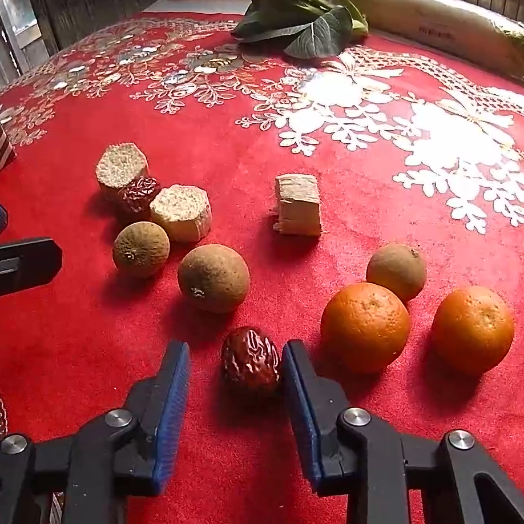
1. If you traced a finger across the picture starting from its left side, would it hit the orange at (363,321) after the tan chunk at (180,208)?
yes
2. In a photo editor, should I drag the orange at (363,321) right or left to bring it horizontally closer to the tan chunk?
left
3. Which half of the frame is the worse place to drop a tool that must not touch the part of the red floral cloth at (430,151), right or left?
right
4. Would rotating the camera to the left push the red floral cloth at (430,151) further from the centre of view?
yes
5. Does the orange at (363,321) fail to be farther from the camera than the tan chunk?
yes
